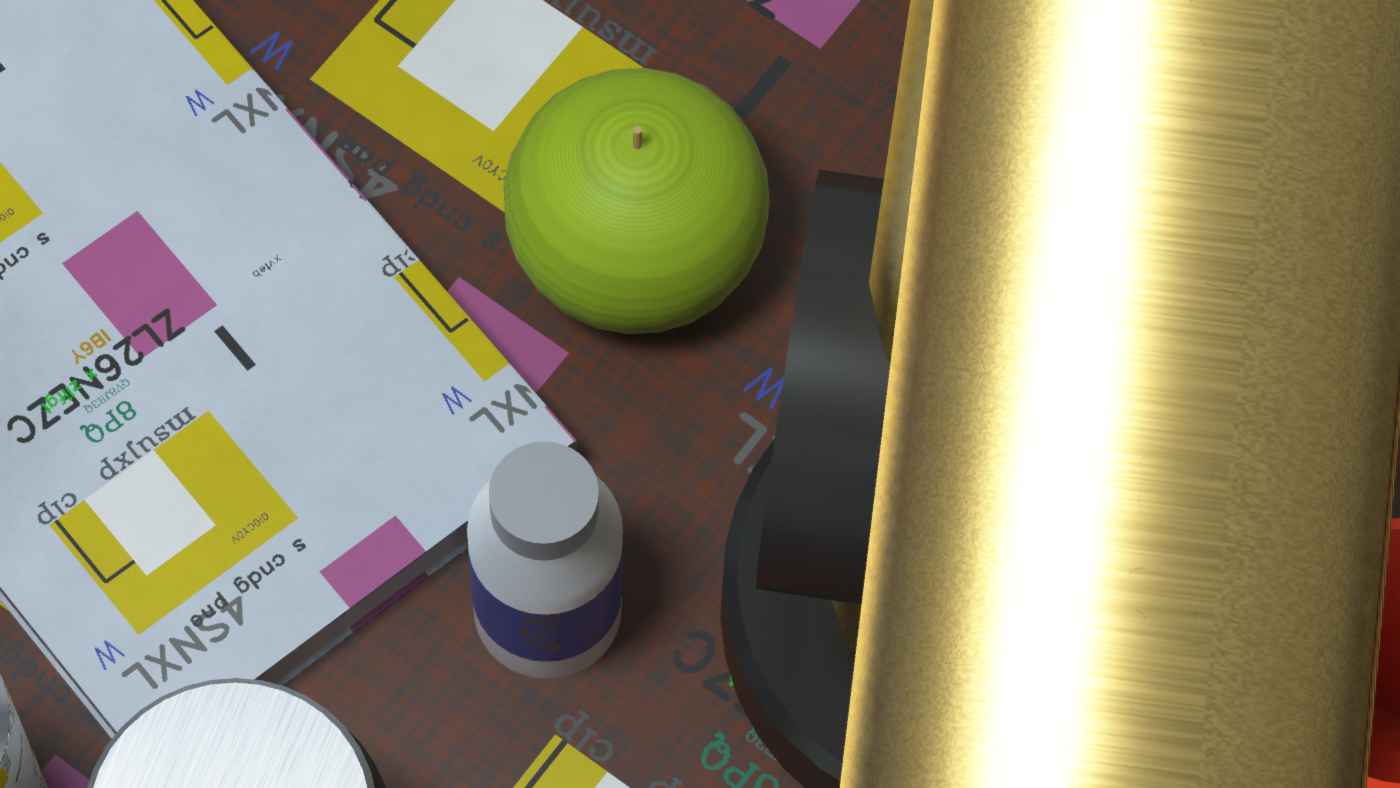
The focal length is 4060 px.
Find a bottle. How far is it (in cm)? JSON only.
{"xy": [546, 562], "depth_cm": 111.6}
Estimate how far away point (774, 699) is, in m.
1.147
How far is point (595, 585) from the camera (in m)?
1.128
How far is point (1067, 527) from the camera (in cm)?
62.7
